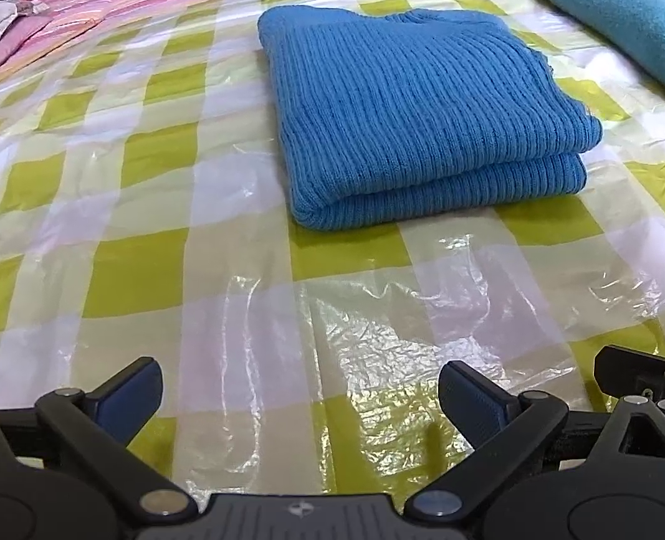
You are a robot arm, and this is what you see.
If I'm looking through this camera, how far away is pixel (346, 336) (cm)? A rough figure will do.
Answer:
20 cm.
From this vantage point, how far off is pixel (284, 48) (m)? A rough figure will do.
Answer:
0.29 m.
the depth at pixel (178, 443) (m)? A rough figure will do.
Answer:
0.17 m.
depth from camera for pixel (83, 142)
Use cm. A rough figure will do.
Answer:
33 cm.
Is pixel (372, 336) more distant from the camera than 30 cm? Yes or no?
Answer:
No.
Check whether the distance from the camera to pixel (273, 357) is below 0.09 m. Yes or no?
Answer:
No.
